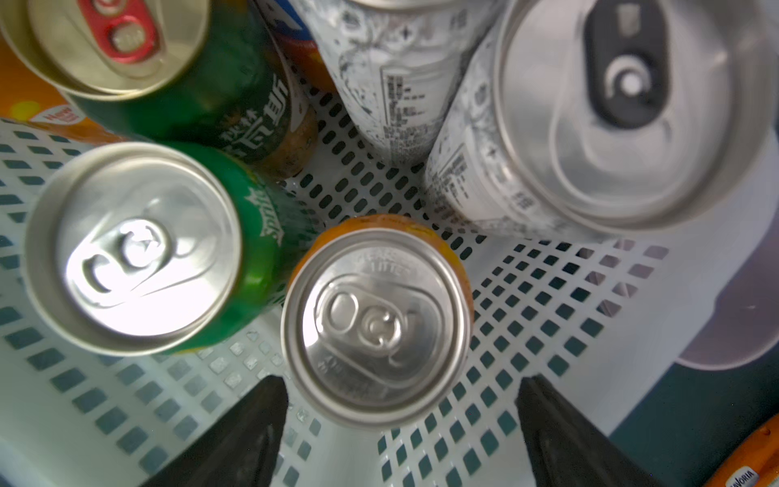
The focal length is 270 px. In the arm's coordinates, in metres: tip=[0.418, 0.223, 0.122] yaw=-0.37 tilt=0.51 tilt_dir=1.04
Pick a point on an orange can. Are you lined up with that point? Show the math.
Orange can: at (375, 325)
Going straight down, the gripper lands at: (395, 379)
Offset right in the image ~ -0.008 m
Offset up in the image ~ 0.021 m
Image right, in the arm's axes = (cos(yaw), sin(yaw)) = (cos(-0.37), sin(-0.37)) = (0.932, -0.362)
Image up, in the arm's axes = (-sin(yaw), cos(yaw)) = (0.362, 0.932)
Move = offset right * image right + offset up * image up = -0.008 * (0.932, -0.362) + 0.021 * (0.362, 0.932) = (0.000, 0.022) m
New position = tip + move = (0.418, 0.223) + (0.000, 0.022) = (0.418, 0.245) m
Distance to move = sqrt(0.000**2 + 0.022**2) = 0.022 m
Lined up (within 0.02 m)? 0.022 >= 0.02, so no
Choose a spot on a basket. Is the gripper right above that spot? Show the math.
Basket: at (547, 296)
Going straight down, the gripper lands at: (395, 379)
Offset right in the image ~ 0.086 m
Offset up in the image ~ 0.024 m
Image right, in the arm's axes = (cos(yaw), sin(yaw)) = (cos(-0.37), sin(-0.37)) = (0.932, -0.362)
Image up, in the arm's axes = (-sin(yaw), cos(yaw)) = (0.362, 0.932)
Move = offset right * image right + offset up * image up = 0.086 * (0.932, -0.362) + 0.024 * (0.362, 0.932) = (0.089, -0.009) m
New position = tip + move = (0.418, 0.223) + (0.089, -0.009) = (0.507, 0.214) m
Distance to move = sqrt(0.089**2 + (-0.009)**2) = 0.089 m
Lined up (within 0.02 m)? 0.089 >= 0.02, so no
